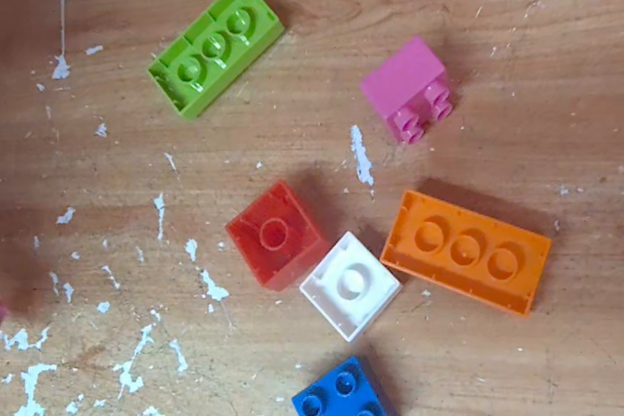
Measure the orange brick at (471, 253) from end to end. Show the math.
Physical size ~ 6.5 cm
Opposite edges: (393, 225), (540, 279)
Apparent size = sqrt((540 - 393)**2 + (279 - 225)**2) = 157 px
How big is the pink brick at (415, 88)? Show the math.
Physical size ~ 3.1 cm
Opposite edges: (381, 116), (443, 66)
Apparent size = sqrt((443 - 381)**2 + (116 - 66)**2) = 80 px
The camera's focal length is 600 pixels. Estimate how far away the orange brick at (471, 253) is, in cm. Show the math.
Distance from the camera = focal length * physical size / apparent size = 600 * 6.5 / 157 = 24.8 cm
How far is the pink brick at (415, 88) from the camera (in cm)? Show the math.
Distance from the camera = focal length * physical size / apparent size = 600 * 3.1 / 80 = 23.2 cm
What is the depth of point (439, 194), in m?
0.269
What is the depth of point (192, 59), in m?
0.292
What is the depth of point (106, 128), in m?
0.309
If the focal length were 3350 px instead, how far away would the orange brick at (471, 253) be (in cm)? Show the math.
Distance from the camera = focal length * physical size / apparent size = 3350 * 6.5 / 157 = 138.7 cm
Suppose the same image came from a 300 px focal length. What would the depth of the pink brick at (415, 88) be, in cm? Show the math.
Distance from the camera = focal length * physical size / apparent size = 300 * 3.1 / 80 = 11.6 cm
